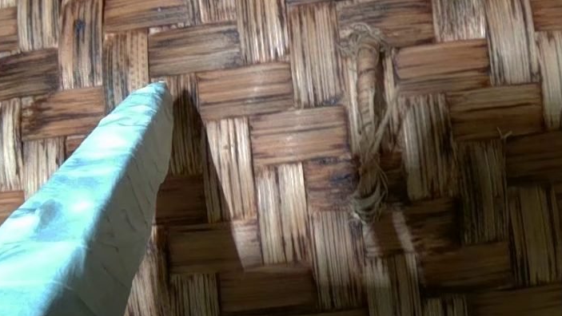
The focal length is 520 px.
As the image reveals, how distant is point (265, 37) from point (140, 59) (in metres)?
0.038

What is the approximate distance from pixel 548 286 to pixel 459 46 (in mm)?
70

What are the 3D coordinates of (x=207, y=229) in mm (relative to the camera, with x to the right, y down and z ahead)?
(-20, 20, 152)

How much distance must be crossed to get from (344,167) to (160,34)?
0.219ft

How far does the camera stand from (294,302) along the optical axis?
14.9cm

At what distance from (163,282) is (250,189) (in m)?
0.037

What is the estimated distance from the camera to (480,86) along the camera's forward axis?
139 millimetres

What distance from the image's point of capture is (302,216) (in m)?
0.148

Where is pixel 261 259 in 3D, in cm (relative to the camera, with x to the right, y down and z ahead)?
(-0.5, 2.8, 15.0)

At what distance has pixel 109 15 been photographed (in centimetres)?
15.7

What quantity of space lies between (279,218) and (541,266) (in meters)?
0.074

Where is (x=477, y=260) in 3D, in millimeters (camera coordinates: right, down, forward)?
(54, 28, 141)

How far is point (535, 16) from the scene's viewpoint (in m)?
0.137

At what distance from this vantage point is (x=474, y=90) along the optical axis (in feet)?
0.457

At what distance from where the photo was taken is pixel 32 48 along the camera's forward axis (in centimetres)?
16.2

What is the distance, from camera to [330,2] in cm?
14.5

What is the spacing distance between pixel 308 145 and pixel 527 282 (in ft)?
0.233

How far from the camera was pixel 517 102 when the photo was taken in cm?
13.8
